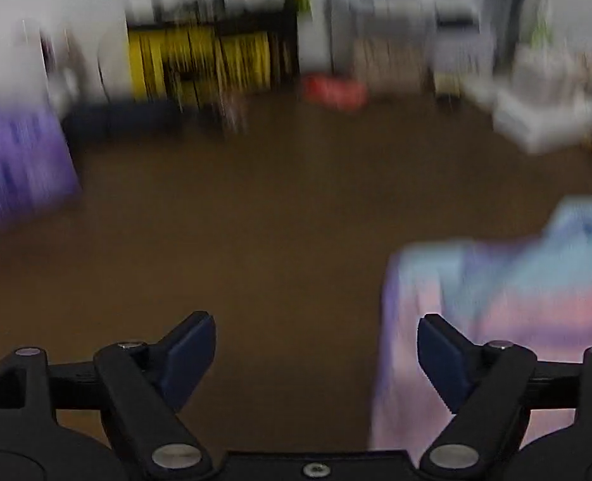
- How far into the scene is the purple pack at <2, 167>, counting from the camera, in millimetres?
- Seen from the camera, the purple pack at <2, 167> lies at a depth of 331 mm.
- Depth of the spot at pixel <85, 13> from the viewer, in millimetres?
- Seen from the camera, the spot at pixel <85, 13> lies at a depth of 480 mm.
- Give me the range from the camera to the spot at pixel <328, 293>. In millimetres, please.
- Relative to the camera, the spot at pixel <328, 293> sits at a depth of 292 mm.
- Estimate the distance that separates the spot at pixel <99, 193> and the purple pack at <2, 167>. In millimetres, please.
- The vector from the spot at pixel <99, 193> to the purple pack at <2, 167> has a length of 89 mm.
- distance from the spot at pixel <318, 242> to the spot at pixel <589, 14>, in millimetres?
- The straight-line distance between the spot at pixel <318, 242> and the spot at pixel <589, 14> is 624 mm.
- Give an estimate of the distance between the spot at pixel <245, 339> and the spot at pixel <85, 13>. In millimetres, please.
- Going straight from the spot at pixel <245, 339> to the spot at pixel <85, 13> covers 449 mm.
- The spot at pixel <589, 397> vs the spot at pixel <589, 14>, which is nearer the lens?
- Of the spot at pixel <589, 397> and the spot at pixel <589, 14>, the lower depth value goes to the spot at pixel <589, 397>.
